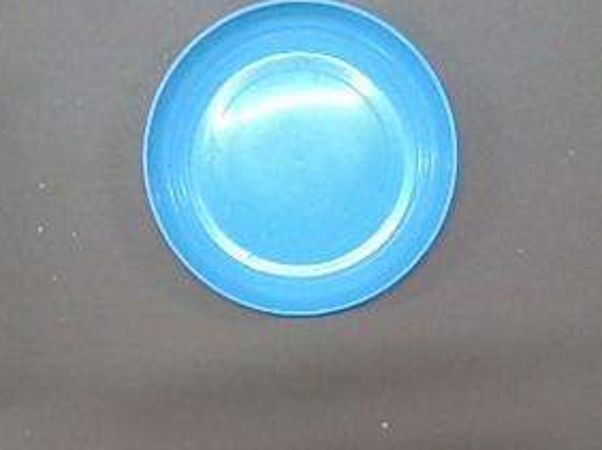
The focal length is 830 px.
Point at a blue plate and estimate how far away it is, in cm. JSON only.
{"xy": [297, 135], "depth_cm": 53.9}
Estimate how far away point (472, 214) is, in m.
0.55
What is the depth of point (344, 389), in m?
0.57
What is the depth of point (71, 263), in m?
0.56
